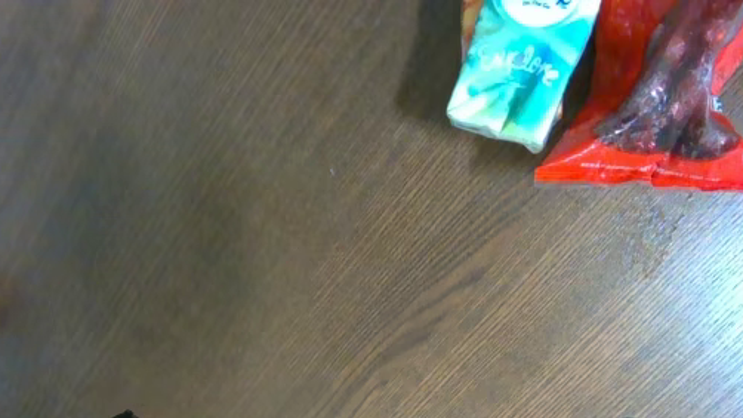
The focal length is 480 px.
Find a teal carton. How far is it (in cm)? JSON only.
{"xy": [520, 67], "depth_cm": 23.4}
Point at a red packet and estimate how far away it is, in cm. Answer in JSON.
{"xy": [669, 110], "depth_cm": 22.0}
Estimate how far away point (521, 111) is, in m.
0.235
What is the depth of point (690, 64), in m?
0.217
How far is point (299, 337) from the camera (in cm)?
33.0
